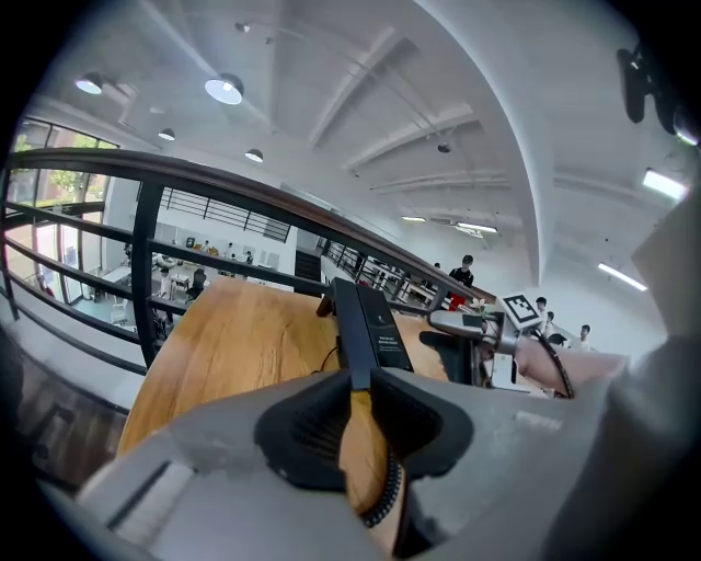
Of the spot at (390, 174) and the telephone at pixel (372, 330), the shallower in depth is the telephone at pixel (372, 330).
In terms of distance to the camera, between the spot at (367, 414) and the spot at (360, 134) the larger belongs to the spot at (360, 134).
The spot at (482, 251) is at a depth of 4.42 m.
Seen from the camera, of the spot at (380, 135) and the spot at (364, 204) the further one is the spot at (364, 204).
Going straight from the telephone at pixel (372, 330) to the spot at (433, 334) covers 0.10 m.
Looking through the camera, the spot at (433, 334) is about 0.24 m away.
